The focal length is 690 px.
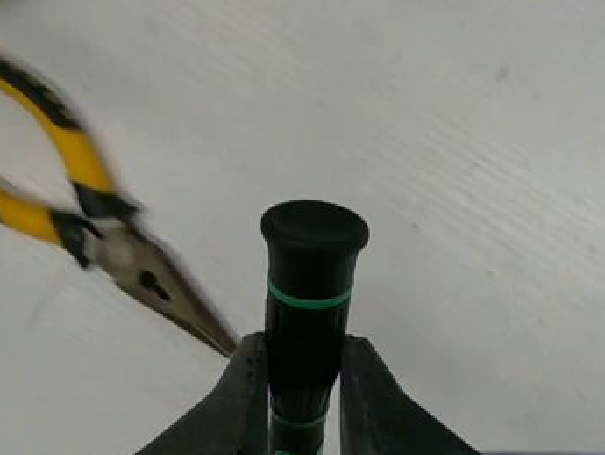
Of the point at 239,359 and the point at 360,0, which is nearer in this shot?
the point at 239,359

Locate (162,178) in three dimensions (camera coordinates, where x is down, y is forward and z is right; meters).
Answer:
(-0.020, 0.284, -0.057)

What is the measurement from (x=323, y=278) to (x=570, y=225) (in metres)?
0.174

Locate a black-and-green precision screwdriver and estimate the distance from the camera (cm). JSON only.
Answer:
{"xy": [307, 285], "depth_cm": 12.2}

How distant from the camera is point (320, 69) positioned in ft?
0.906

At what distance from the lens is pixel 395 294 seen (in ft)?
0.889

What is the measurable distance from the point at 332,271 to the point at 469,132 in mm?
165

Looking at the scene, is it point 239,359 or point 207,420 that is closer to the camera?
point 207,420

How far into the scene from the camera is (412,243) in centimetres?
27.0

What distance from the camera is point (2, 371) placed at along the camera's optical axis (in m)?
0.291

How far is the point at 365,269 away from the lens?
27.3cm

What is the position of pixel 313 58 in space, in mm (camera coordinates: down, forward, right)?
(-67, 277, 4)

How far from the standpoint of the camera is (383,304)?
271 mm

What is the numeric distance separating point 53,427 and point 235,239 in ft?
0.365

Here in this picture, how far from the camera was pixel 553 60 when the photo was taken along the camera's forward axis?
0.869 feet

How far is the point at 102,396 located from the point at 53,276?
54 mm

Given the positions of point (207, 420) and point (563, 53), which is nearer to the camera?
point (207, 420)

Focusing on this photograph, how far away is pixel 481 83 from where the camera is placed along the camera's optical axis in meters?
0.268
